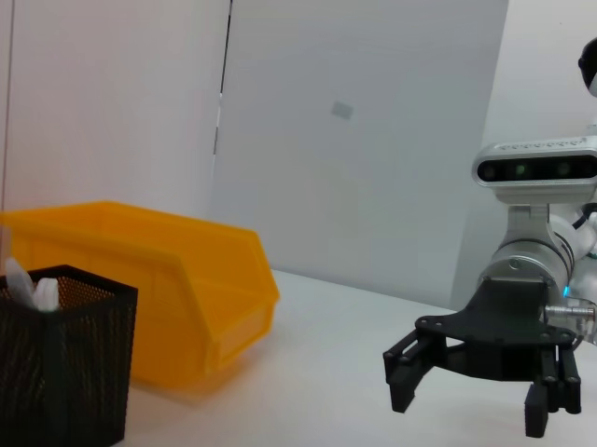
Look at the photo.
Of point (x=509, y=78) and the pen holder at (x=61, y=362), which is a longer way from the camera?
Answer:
point (x=509, y=78)
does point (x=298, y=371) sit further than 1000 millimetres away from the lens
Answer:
nope
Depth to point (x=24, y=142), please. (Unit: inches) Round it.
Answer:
22 inches
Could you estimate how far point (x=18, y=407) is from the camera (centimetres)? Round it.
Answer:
33 centimetres
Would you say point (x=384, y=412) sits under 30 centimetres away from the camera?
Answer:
nope
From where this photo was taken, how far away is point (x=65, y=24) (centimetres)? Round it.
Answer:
58 centimetres
